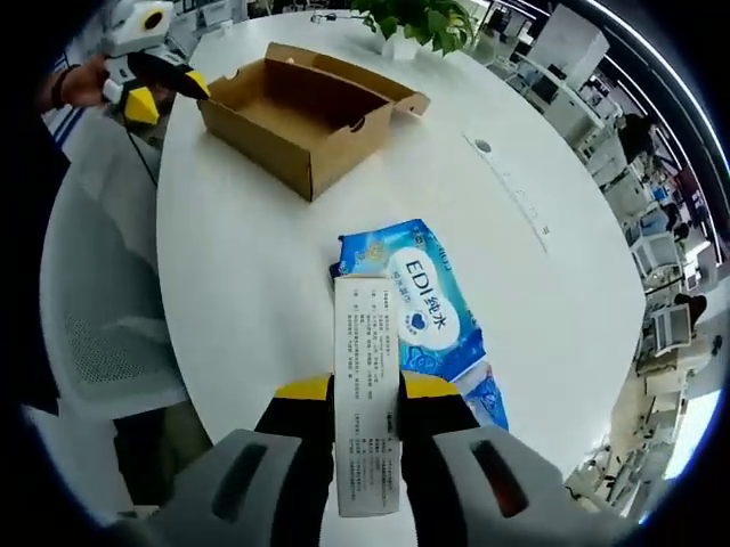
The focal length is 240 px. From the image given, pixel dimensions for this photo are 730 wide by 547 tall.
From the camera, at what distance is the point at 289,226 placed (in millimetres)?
275

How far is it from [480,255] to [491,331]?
4.05 inches

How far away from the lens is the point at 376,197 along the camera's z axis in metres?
0.31

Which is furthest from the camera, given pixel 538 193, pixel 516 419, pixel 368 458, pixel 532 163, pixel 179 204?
pixel 532 163

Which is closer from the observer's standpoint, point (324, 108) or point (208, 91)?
point (208, 91)

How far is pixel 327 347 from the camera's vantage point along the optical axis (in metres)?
0.24

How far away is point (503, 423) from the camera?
17.3 cm

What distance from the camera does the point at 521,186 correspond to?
14.93 inches

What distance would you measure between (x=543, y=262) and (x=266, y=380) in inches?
17.06

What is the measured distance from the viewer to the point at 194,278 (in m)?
0.23

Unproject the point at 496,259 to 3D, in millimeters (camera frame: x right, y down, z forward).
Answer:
(186, -15, 307)

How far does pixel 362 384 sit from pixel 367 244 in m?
0.16

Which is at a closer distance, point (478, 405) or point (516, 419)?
point (478, 405)

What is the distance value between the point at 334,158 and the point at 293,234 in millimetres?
100

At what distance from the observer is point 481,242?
31.2 cm

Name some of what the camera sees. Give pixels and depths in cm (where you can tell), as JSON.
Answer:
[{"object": "blue wet-wipe pack", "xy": [427, 308], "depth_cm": 22.3}, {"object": "small white carton", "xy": [366, 388], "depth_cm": 8.8}, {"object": "shoe box", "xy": [302, 114], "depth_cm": 34.7}, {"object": "potted plant", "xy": [416, 19]}]

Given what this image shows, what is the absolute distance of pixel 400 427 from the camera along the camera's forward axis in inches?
3.23

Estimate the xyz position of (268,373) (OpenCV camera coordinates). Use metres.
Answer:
(-0.100, 0.107, 0.217)
